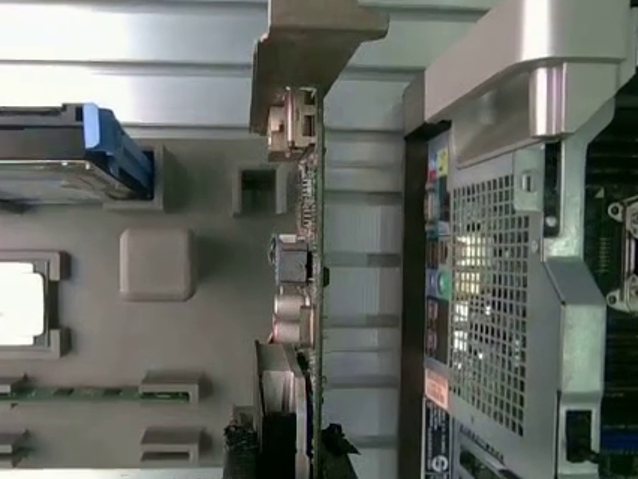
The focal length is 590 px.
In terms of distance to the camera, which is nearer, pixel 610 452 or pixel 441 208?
pixel 441 208

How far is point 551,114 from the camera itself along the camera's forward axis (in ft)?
0.76

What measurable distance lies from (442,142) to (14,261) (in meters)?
0.26

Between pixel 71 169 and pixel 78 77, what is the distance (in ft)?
0.56

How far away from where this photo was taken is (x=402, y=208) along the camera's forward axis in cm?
37.8

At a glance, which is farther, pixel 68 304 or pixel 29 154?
pixel 68 304

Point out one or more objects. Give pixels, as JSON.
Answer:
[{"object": "card", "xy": [294, 291]}]

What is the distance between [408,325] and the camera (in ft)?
1.23

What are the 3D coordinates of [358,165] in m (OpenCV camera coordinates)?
(0.025, -0.047, 0.388)

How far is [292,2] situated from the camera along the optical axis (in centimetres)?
11.5

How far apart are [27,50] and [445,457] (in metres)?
0.37

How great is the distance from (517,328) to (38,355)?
267mm

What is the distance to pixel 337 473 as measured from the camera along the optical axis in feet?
0.40

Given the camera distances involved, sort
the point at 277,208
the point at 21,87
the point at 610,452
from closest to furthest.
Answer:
the point at 277,208 < the point at 21,87 < the point at 610,452

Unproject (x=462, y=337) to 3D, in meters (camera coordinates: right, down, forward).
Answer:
(0.075, 0.052, 0.318)

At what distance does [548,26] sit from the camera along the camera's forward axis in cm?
22.7

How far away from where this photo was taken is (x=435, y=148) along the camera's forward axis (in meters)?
0.36

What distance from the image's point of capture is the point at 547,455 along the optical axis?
22.9cm
